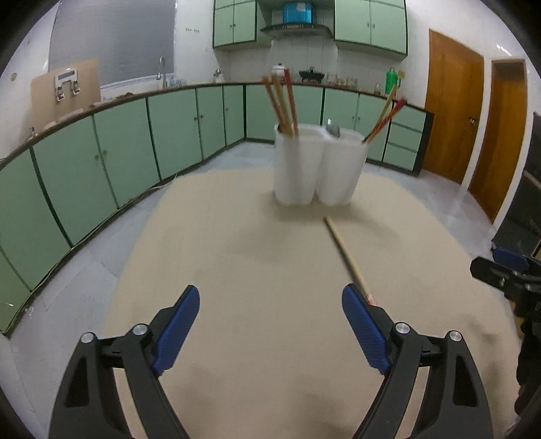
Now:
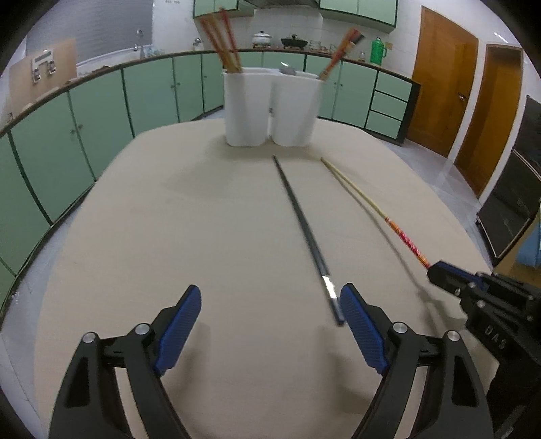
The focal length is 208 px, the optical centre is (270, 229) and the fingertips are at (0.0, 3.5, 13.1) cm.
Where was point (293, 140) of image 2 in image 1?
[337, 199]
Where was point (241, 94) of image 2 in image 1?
[296, 158]
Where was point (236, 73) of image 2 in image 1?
[292, 138]
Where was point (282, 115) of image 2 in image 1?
[331, 177]
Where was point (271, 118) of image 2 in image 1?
[319, 179]
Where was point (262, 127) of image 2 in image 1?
[311, 187]
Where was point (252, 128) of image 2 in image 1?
[303, 188]
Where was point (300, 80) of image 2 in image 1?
[349, 146]
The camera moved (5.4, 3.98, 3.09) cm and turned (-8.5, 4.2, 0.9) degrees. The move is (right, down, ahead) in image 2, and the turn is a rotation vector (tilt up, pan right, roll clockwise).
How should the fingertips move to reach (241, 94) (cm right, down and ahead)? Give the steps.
Match in image 1: (296, 158)
Lens distortion: too large to triangulate
Estimated depth ≈ 23.6 cm
Right of the camera ≈ -4.0 cm
Down from the camera ≈ -18.4 cm
Offset = (right, down, depth) − fingertips = (-4.0, -18.4, 23.6) − (0.0, 3.5, 13.1) = (-4.0, -21.9, 10.5) cm
Would closing now pinch that exact spot? no
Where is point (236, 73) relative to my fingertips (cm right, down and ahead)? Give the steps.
Match in image 1: (292, 138)
Lens distortion: too large to triangulate
Estimated depth ≈ 21.0 cm
Right of the camera ≈ -4.4 cm
Down from the camera ≈ -20.2 cm
Offset = (right, down, depth) − fingertips = (-4.4, -20.2, 21.0) − (0.0, 3.5, 13.1) = (-4.4, -23.7, 7.9) cm
Would closing now pinch that exact spot? no
